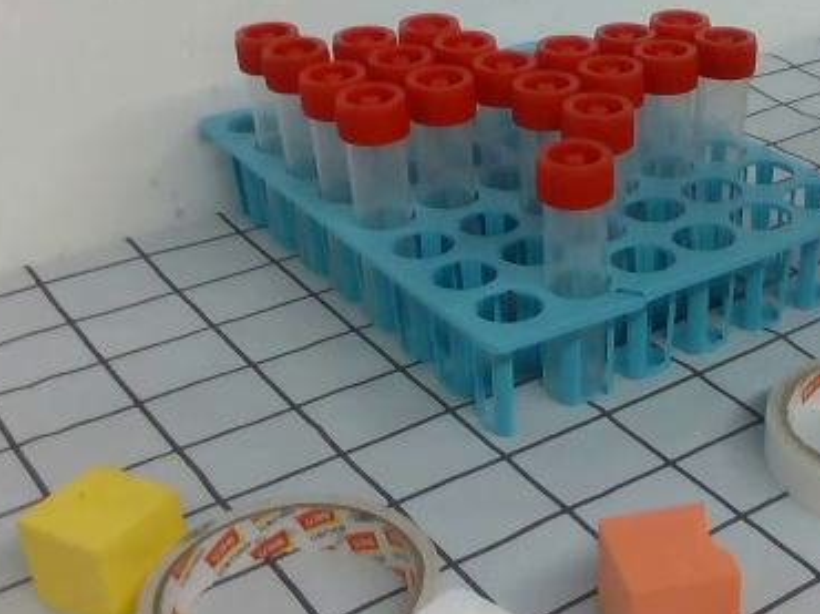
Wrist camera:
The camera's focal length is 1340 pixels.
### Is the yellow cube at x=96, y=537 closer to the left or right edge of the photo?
Left

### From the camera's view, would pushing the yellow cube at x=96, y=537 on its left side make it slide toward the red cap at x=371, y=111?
Yes

